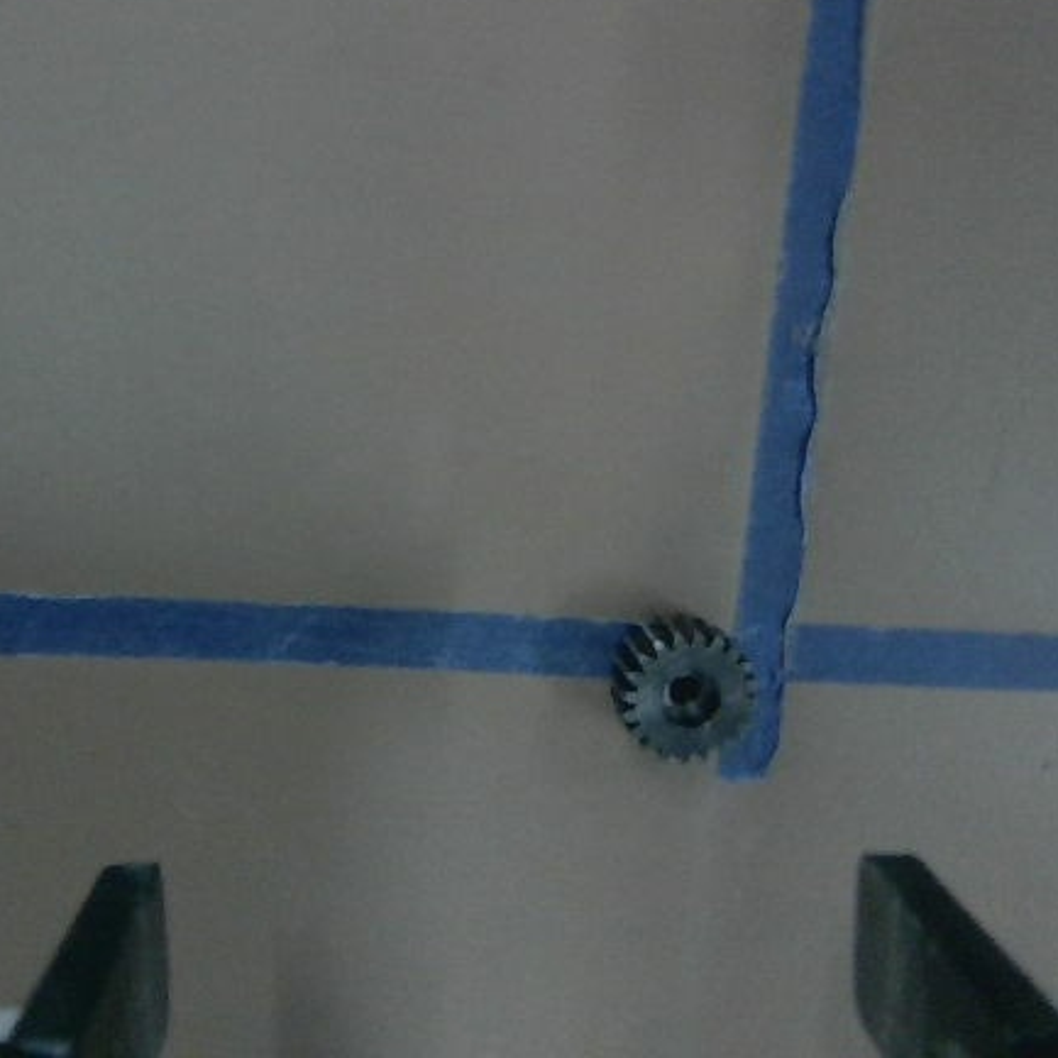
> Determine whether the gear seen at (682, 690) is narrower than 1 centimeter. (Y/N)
N
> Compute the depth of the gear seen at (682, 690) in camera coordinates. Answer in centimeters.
Around 18.2 centimeters
